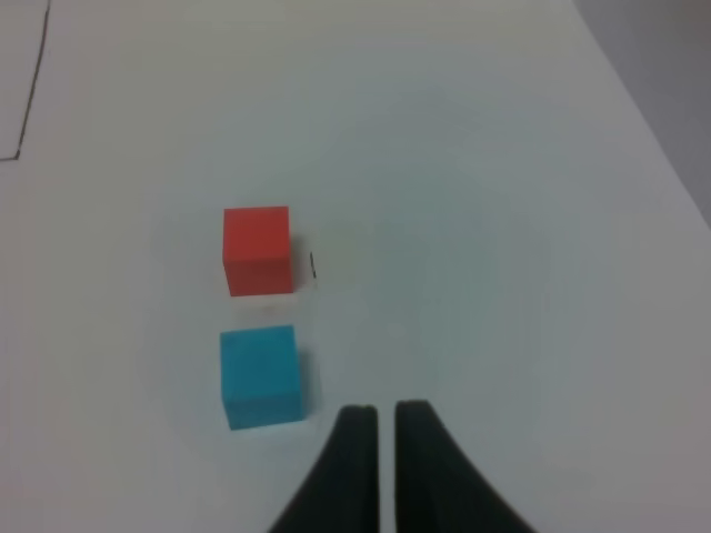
Query: In the left-right direction, how far is the small red matte cube at x=256, y=244 from the fingers? Report lengths in millimetres. Positive means left.
Result: +61
Query: What's the distance from the claw tips to the small light-blue matte cube at x=258, y=358? Report lengths in millimetres.
Result: 239
Query: Going 150 millimeters along the direction the fingers point: short of the small red matte cube at x=256, y=244 still?
Result: yes
